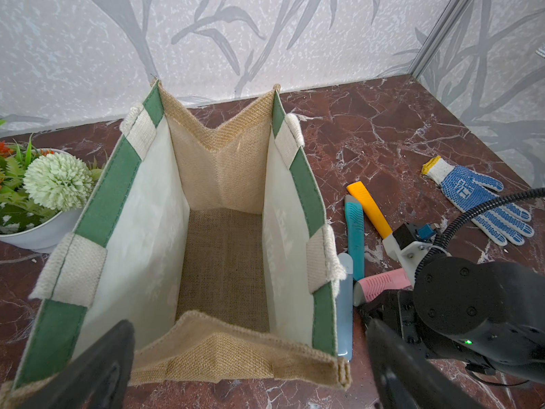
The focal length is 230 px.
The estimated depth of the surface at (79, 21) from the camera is 0.379 meters.
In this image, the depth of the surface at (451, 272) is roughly 0.197 meters.
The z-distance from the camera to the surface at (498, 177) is 0.588 meters.
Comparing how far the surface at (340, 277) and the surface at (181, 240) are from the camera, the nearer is the surface at (340, 277).
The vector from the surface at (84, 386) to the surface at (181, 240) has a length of 0.271 meters.
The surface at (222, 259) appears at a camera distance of 0.367 meters.
